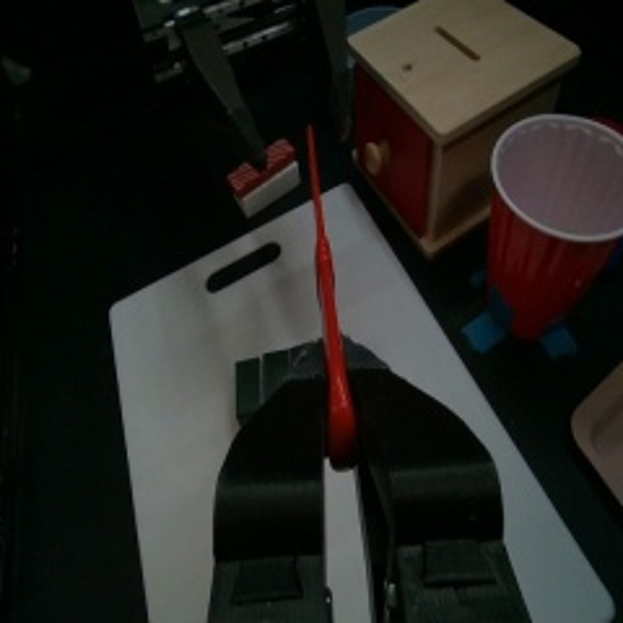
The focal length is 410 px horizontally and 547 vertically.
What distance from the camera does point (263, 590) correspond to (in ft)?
0.22

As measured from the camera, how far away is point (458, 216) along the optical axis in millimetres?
376

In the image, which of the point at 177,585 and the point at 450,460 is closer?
the point at 450,460

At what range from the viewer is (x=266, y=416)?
0.304ft

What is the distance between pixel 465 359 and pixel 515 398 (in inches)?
1.68

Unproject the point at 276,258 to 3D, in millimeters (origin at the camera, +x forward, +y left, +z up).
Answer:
(411, 35, 40)

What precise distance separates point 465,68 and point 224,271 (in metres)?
0.26

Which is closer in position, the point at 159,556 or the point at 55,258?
the point at 159,556

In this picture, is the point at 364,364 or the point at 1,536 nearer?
the point at 364,364

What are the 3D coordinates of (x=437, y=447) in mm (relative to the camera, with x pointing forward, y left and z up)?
(78, -24, -20)

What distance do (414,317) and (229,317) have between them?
16.9 cm

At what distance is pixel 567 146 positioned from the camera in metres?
0.30

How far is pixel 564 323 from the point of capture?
0.34 metres

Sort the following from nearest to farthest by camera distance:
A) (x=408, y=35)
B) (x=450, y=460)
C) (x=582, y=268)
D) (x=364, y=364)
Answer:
(x=450, y=460)
(x=364, y=364)
(x=582, y=268)
(x=408, y=35)

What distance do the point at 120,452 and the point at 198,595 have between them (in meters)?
0.12

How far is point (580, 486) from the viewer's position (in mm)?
279

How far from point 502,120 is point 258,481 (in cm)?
33.5

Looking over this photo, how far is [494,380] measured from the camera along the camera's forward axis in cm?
32.3

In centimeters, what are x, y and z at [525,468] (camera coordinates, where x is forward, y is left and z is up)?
(28.7, -15.2, -8.4)

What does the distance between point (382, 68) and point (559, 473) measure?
0.27 m

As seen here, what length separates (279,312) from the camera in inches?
14.91

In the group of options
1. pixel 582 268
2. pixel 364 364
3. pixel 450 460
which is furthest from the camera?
pixel 582 268

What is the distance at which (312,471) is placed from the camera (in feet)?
0.24
